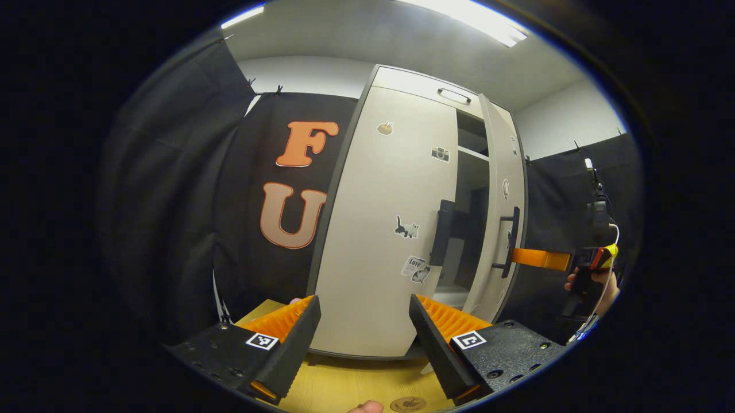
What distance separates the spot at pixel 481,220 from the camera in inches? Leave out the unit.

22.9

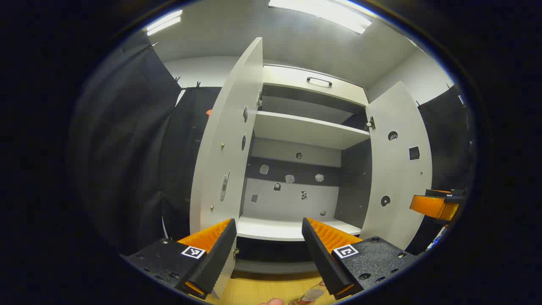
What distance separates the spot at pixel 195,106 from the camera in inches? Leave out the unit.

34.2

